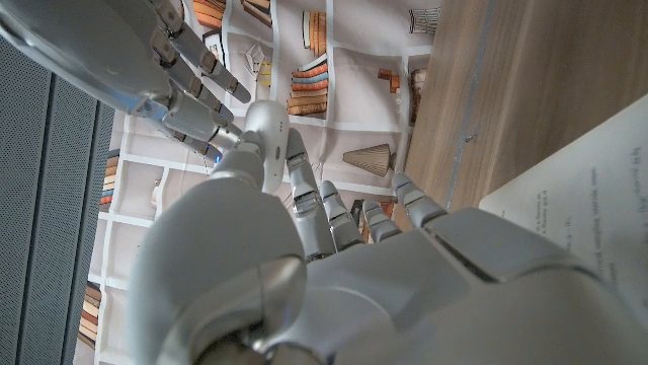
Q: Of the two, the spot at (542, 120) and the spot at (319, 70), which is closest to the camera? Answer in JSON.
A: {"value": "spot at (542, 120)"}
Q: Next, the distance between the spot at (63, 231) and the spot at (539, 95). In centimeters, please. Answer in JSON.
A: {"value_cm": 179.9}
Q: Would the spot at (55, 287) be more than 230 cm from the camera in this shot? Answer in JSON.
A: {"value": false}
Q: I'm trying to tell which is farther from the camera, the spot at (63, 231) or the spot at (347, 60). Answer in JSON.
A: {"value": "spot at (63, 231)"}
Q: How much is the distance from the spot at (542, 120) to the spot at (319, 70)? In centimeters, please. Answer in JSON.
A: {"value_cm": 52.2}
